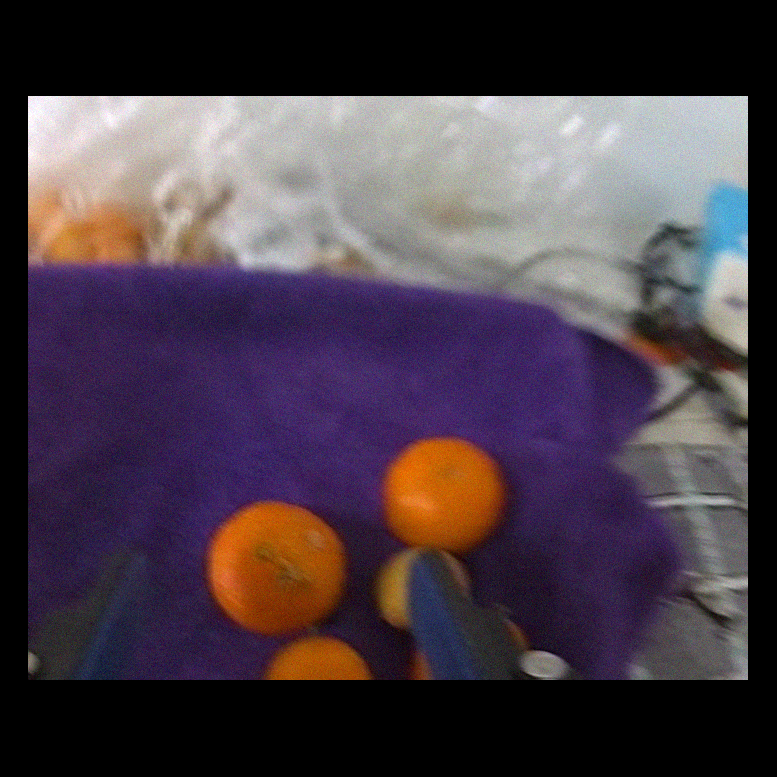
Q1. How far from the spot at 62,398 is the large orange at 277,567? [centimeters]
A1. 14.4 cm

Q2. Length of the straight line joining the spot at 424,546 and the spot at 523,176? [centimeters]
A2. 22.0 cm

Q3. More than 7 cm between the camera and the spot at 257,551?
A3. yes

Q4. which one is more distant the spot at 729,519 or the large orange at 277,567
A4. the spot at 729,519

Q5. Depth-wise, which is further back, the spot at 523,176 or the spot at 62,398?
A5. the spot at 523,176

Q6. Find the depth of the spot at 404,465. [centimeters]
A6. 17.8 cm

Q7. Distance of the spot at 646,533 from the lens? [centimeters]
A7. 15.4 cm

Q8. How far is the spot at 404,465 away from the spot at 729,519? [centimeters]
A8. 15.2 cm

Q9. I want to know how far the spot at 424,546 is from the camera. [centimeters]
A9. 16.9 cm

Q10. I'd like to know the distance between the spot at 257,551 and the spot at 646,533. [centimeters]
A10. 12.0 cm

